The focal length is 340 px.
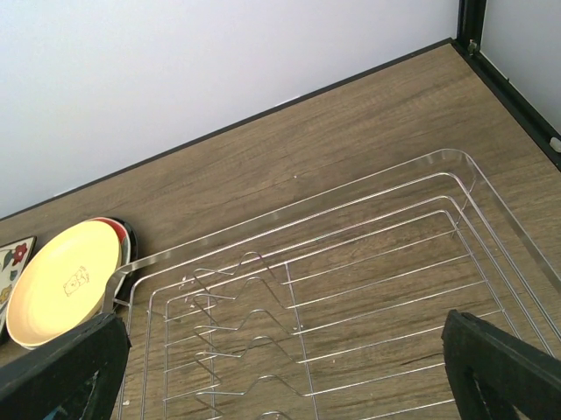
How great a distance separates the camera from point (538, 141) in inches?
17.92

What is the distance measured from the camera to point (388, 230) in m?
0.42

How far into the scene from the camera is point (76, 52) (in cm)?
52.8

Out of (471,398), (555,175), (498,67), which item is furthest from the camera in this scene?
(498,67)

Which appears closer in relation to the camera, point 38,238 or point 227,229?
point 227,229

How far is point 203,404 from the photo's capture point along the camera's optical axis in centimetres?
38.6

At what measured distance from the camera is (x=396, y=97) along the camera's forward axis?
1.757 feet

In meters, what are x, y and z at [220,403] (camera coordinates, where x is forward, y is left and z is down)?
(0.380, 0.065, 0.217)

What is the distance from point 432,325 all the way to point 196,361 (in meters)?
0.27

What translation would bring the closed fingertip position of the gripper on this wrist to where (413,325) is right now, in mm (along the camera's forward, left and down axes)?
(258, -138, 85)

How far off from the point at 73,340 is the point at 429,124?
1.666 ft

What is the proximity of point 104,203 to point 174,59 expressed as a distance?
0.30 m

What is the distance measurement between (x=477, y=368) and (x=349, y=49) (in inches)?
23.88

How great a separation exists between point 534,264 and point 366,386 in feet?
0.69

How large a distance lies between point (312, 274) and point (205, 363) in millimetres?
169

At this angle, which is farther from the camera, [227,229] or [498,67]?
[498,67]

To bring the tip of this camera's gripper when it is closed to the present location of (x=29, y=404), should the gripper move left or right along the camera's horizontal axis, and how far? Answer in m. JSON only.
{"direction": "left", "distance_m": 0.046}

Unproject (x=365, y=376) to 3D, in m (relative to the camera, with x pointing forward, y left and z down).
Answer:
(0.343, -0.087, 0.169)

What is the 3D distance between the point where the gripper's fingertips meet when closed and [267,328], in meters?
0.33

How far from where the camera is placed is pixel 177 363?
1.393 ft

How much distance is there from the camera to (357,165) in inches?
19.31

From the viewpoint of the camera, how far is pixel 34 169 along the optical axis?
2.283 feet

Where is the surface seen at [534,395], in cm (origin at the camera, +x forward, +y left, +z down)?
(6.1, -4.6, 3.3)

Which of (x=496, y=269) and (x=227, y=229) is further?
(x=227, y=229)

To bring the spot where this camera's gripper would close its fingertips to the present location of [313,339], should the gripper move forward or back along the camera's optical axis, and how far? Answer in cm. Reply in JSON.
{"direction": "forward", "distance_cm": 28.7}

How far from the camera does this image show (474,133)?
0.45 meters

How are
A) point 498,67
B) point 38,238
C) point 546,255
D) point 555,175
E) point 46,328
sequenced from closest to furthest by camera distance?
point 546,255
point 555,175
point 46,328
point 498,67
point 38,238
